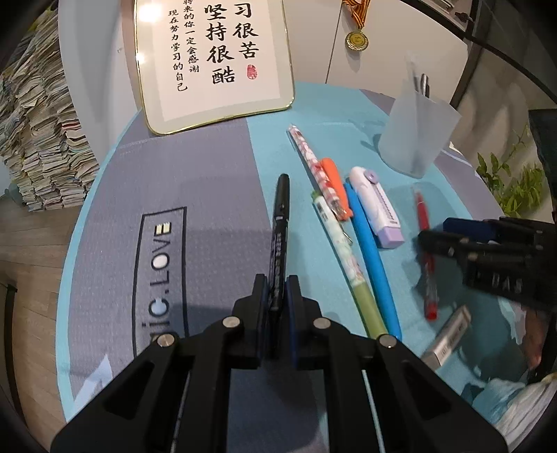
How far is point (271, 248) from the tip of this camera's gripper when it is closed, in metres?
0.022

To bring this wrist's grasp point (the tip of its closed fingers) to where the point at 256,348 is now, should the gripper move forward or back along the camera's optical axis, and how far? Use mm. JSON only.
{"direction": "back", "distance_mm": 61}

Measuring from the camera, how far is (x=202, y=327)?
0.354 feet

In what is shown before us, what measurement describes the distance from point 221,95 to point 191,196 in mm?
141

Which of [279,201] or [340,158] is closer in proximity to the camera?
[279,201]

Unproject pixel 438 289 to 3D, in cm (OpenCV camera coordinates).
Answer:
(13.0, 5.1, 13.3)

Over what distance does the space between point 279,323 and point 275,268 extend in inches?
1.28

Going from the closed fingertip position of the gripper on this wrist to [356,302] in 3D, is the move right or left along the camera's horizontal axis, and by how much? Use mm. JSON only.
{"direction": "right", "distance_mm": 50}

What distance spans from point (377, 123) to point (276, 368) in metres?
0.336

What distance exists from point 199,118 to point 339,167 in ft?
0.551

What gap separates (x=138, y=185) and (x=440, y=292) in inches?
10.96

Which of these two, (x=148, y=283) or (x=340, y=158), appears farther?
(x=340, y=158)

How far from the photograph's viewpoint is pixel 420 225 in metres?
0.170

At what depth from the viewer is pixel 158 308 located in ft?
0.358

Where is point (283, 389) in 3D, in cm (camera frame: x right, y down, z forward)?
(0.2, 8.8, 9.2)

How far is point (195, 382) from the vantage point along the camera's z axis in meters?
0.047

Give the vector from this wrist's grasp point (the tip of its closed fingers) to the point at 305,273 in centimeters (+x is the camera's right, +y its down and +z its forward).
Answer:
(1.7, -0.5, 0.4)

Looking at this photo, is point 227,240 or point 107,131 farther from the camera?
point 107,131

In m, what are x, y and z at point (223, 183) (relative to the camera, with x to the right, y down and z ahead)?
(-0.047, -0.037, 0.173)

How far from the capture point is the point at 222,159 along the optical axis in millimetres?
190

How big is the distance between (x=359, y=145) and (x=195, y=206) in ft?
0.644

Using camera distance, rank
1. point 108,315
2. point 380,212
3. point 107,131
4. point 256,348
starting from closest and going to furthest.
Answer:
point 256,348
point 108,315
point 380,212
point 107,131

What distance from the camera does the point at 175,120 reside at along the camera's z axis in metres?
0.202

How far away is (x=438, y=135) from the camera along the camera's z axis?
160mm

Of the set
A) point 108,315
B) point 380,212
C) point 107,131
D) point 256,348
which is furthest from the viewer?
point 107,131

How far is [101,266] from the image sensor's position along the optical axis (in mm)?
116

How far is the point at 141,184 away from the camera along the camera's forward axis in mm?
163
